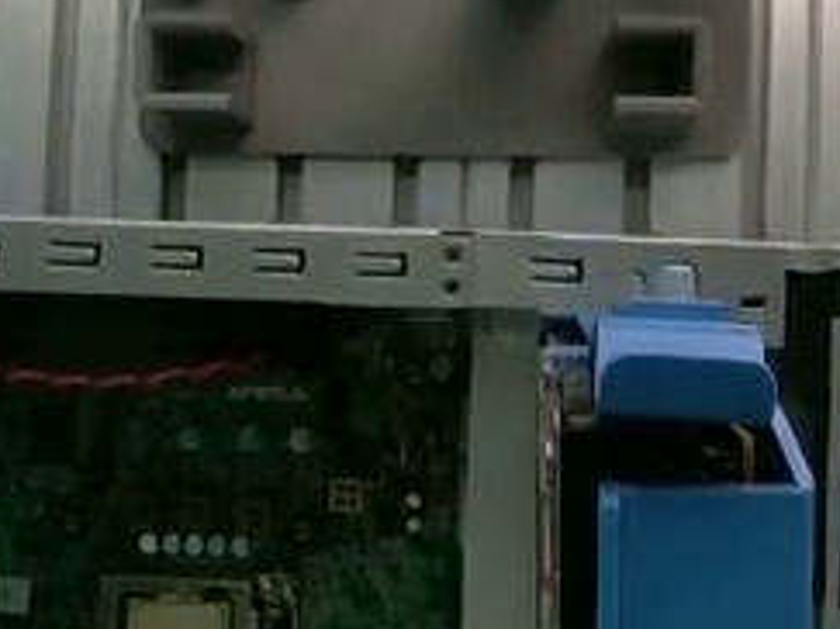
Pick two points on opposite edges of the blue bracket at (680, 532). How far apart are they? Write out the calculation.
Real size ≈ 2.0 cm
Endpoints: (601, 533), (815, 531)
Size in pixels = √((815 - 601)² + (533 - 531)²) = 214 px
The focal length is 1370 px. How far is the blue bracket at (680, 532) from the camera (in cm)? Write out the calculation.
Distance from the camera = focal length · real size / size in pixels = 1370 · 2.0 / 214 = 12.8 cm
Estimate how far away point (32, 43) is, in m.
0.467
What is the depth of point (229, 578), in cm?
44.1
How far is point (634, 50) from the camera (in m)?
0.444
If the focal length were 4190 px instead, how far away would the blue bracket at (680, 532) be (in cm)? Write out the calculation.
Distance from the camera = focal length · real size / size in pixels = 4190 · 2.0 / 214 = 39.2 cm
